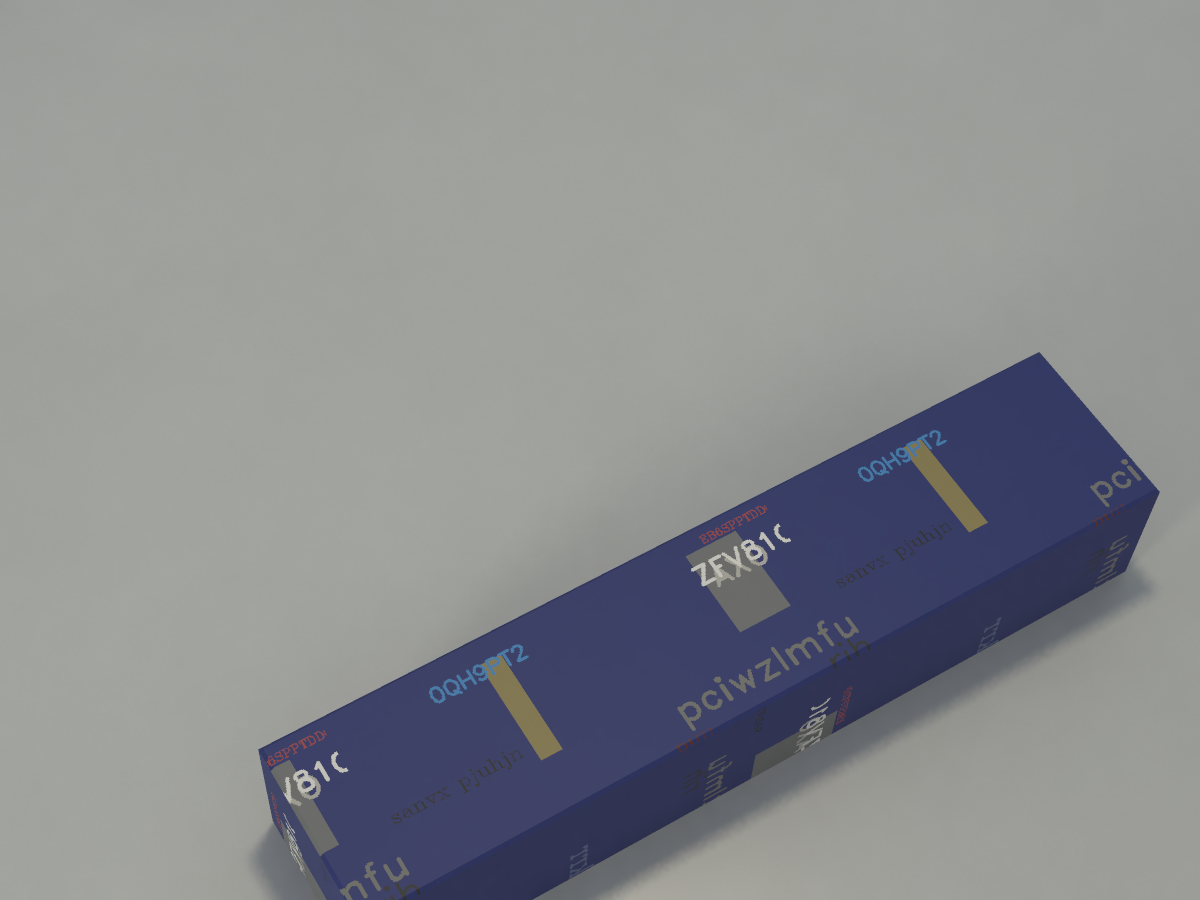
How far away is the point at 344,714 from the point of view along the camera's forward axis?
0.46 meters

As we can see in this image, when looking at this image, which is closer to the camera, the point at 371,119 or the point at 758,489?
the point at 758,489

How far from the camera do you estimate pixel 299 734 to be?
1.507ft

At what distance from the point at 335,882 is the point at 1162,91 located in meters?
0.31

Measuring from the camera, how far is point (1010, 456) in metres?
0.50

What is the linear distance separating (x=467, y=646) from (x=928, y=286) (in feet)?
0.55

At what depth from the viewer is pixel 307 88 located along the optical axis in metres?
0.60

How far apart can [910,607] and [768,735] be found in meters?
0.04

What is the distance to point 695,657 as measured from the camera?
0.47m

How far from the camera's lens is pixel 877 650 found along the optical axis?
478 millimetres

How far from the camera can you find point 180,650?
509 mm

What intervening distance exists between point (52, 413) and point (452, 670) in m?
0.13

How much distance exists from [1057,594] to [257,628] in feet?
0.58

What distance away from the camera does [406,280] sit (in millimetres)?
567

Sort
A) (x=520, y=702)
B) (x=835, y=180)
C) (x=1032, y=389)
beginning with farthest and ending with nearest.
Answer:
1. (x=835, y=180)
2. (x=1032, y=389)
3. (x=520, y=702)

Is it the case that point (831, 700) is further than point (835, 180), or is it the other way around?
point (835, 180)

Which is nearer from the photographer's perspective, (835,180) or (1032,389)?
(1032,389)

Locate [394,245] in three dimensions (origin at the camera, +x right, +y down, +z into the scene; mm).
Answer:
(-51, -50, 572)

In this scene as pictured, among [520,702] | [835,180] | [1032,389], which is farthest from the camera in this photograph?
[835,180]

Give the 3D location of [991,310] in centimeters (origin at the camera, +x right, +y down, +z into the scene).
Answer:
(9.5, -3.4, 56.7)

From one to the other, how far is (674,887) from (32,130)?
0.26m

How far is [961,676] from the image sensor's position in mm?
511

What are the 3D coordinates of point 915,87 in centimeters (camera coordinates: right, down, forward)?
(8.2, -9.5, 60.7)
